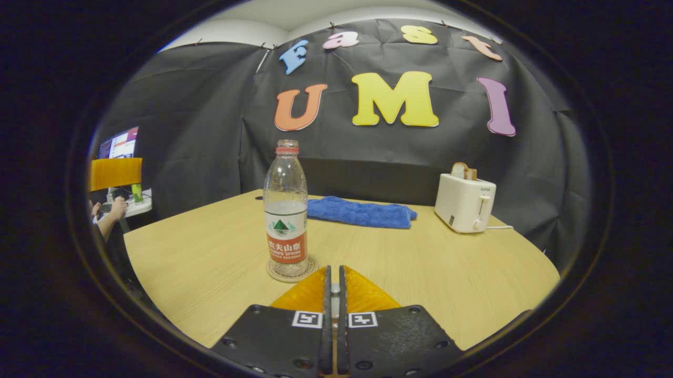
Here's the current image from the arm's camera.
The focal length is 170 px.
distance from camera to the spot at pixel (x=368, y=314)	6.5cm
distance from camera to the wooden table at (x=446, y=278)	21.6cm
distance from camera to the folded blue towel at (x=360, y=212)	53.6cm
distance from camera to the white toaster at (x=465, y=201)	36.0cm
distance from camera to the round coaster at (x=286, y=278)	22.7cm
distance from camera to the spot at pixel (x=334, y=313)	7.2cm
